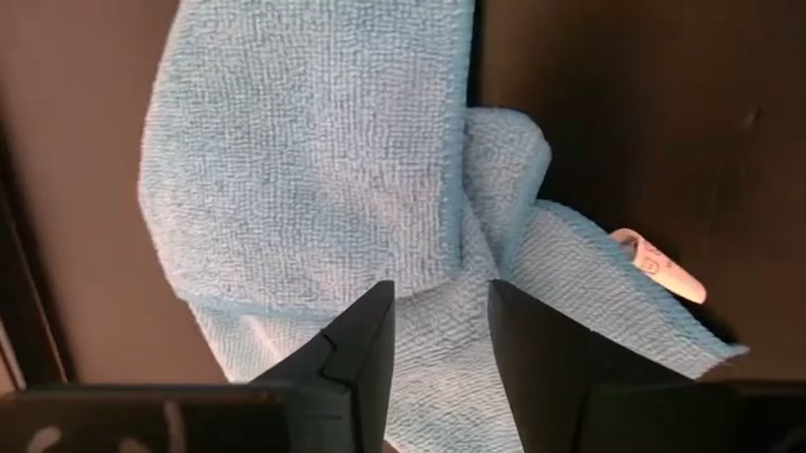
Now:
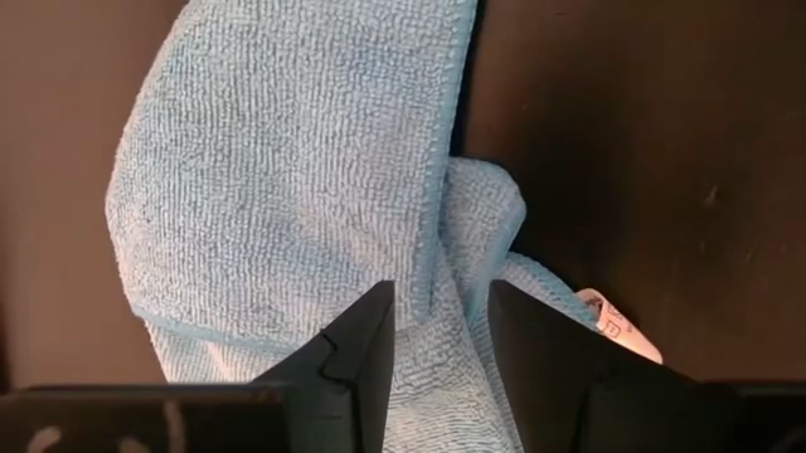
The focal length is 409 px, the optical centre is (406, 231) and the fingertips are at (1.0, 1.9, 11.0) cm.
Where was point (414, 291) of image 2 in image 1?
[443, 246]
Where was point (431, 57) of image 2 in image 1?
[438, 4]
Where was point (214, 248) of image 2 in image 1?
[245, 224]
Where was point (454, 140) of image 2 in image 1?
[469, 91]
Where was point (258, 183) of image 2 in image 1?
[279, 155]
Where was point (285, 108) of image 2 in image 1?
[297, 77]
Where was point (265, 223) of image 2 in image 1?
[290, 194]
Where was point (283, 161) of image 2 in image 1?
[301, 131]
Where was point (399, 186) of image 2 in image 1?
[418, 142]
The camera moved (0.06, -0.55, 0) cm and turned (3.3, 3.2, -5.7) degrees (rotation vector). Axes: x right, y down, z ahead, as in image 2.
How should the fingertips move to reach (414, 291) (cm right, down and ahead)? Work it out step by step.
Match in image 1: (443, 246)
Lens distortion: small
Corrected for the turn = (443, 246) rotated by (-3.3, -3.2, 5.7) degrees = (417, 272)
Parallax in y = 272 - 291 = -19 px
Pixels from centre = 272 - 231 = 41 px
Depth = (focal length × move down - pixels from centre × move ahead) / parallax = (409 × (-0.55) - 41 × 0) / (-19) = (-224.95 - 0) / (-19) = -224.95 / (-19) = 11.8 cm
Right of the camera = (x - centre x) × depth / focal length = (414 - 406) × 11.8 / 409 = 0.2 cm
Down from the camera = (y - centre y) × depth / focal length = (291 - 231) × 11.8 / 409 = 1.7 cm
Offset = (right, down, depth) - fingertips = (0.2, 1.7, 11.8) - (1.0, 1.9, 11.0) = (-0.8, -0.2, 0.8) cm
Would closing now pinch that exact spot? maybe
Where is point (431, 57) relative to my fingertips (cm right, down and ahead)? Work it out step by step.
Match in image 1: (438, 4)
Lens distortion: small
Corrected for the turn = (438, 4) rotated by (-3.3, -3.2, 5.7) degrees = (435, 38)
Parallax in y = 38 - 57 = -19 px
Pixels from centre = 38 - 231 = -193 px
Depth = (focal length × move down - pixels from centre × move ahead) / parallax = (409 × (-0.55) - (-193) × 0) / (-19) = (-224.95 - 0) / (-19) = -224.95 / (-19) = 11.8 cm
Right of the camera = (x - centre x) × depth / focal length = (431 - 406) × 11.8 / 409 = 0.7 cm
Down from the camera = (y - centre y) × depth / focal length = (57 - 231) × 11.8 / 409 = -5.0 cm
Offset = (right, down, depth) - fingertips = (0.7, -5.0, 11.8) - (1.0, 1.9, 11.0) = (-0.3, -6.9, 0.8) cm
Would closing now pinch that exact spot? no
